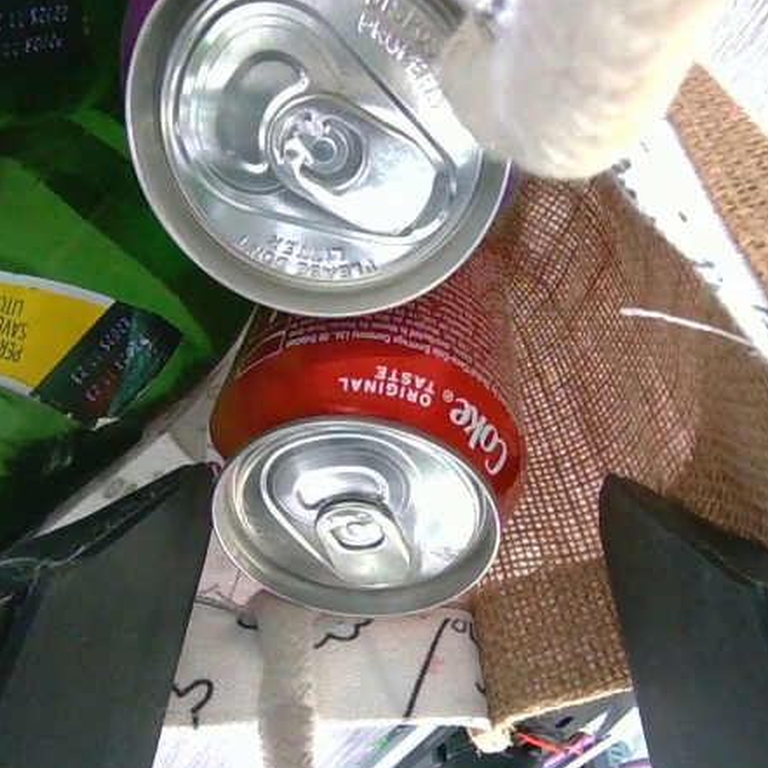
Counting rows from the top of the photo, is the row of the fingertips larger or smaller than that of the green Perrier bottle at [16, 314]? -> larger
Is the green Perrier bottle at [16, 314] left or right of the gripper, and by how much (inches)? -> 2.2 inches to the left
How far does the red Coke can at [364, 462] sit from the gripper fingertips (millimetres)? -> 35 millimetres
